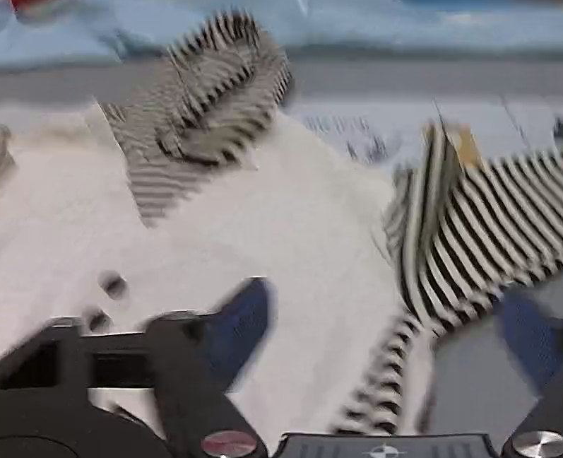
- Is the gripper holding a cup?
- No, there is no cup in the gripper.
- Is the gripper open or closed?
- Open
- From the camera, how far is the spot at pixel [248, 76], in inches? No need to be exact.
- 28 in
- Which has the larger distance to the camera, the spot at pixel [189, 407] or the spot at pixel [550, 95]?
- the spot at pixel [550, 95]
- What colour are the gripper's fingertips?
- Dark blue
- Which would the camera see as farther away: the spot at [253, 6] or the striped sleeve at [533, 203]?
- the spot at [253, 6]
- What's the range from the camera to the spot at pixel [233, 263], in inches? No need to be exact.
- 18 in
